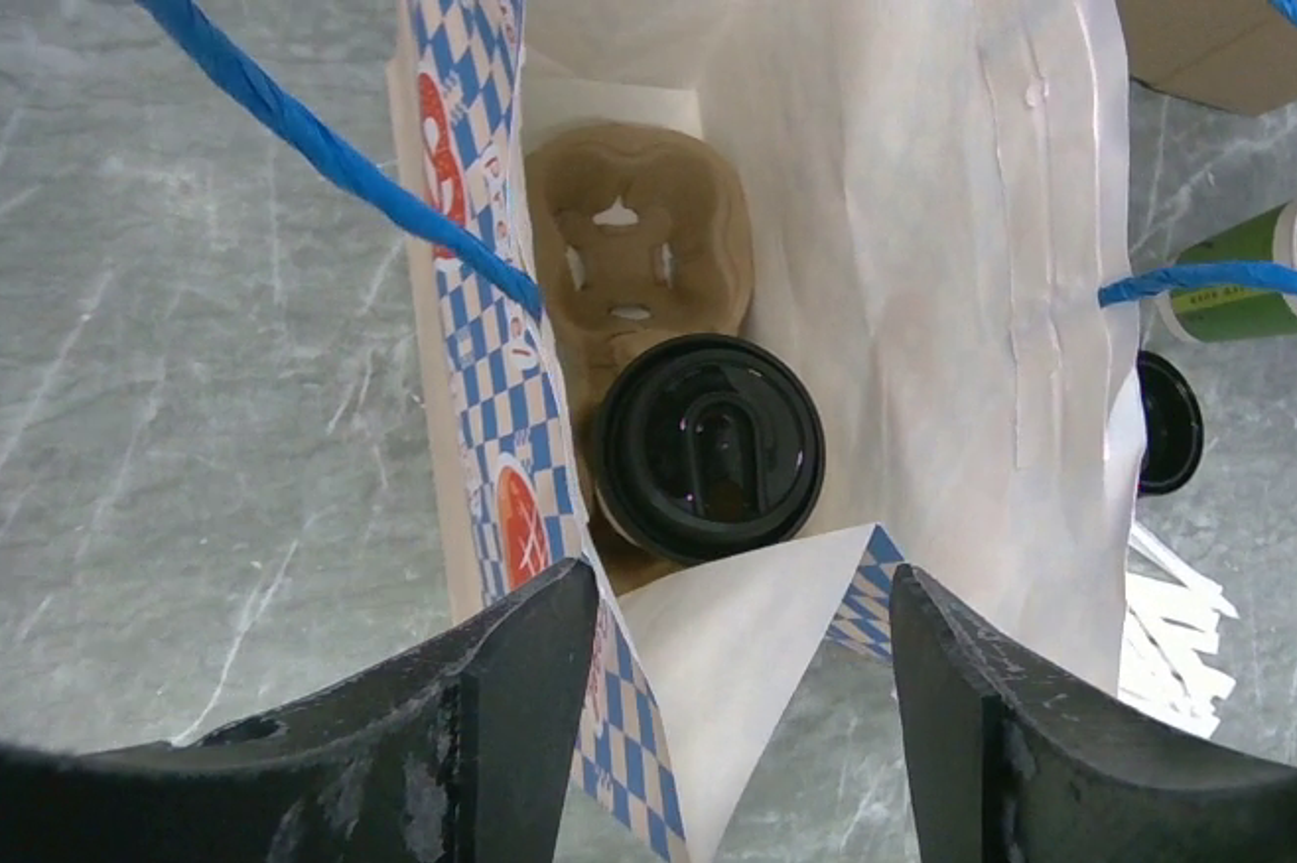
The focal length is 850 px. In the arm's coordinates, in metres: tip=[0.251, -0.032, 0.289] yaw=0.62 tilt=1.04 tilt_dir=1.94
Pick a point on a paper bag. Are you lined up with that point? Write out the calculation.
Paper bag: at (915, 123)
Spot straight below the gripper: (530, 567)
Gap right in the image ≈ 0.084 m
Gap up in the image ≈ 0.139 m
Image right, in the arm's axes = (cos(yaw), sin(yaw)) = (cos(0.62), sin(0.62)) = (0.814, 0.581)
Image up, in the arm's axes = (-sin(yaw), cos(yaw)) = (-0.581, 0.814)
Move = gap right × image right + gap up × image up = 0.084 × (0.814, 0.581) + 0.139 × (-0.581, 0.814) = (-0.012, 0.162) m
Goal = tip + move = (0.251, -0.032) + (-0.012, 0.162) = (0.239, 0.130) m
Length of the move = √((-0.012)² + 0.162²) = 0.162 m
Lined up (within 0.02 m)? 0.162 ≥ 0.02, so no
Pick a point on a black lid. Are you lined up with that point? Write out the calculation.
Black lid: at (706, 444)
Spot straight below the gripper: (530, 567)
Gap right in the image ≈ 0.045 m
Gap up in the image ≈ 0.045 m
Image right, in the arm's axes = (cos(yaw), sin(yaw)) = (cos(0.62), sin(0.62)) = (0.814, 0.581)
Image up, in the arm's axes = (-sin(yaw), cos(yaw)) = (-0.581, 0.814)
Move = gap right × image right + gap up × image up = 0.045 × (0.814, 0.581) + 0.045 × (-0.581, 0.814) = (0.010, 0.063) m
Goal = tip + move = (0.251, -0.032) + (0.010, 0.063) = (0.261, 0.031) m
Length of the move = √(0.010² + 0.063²) = 0.064 m
Lined up (within 0.02 m)? 0.064 ≥ 0.02, so no
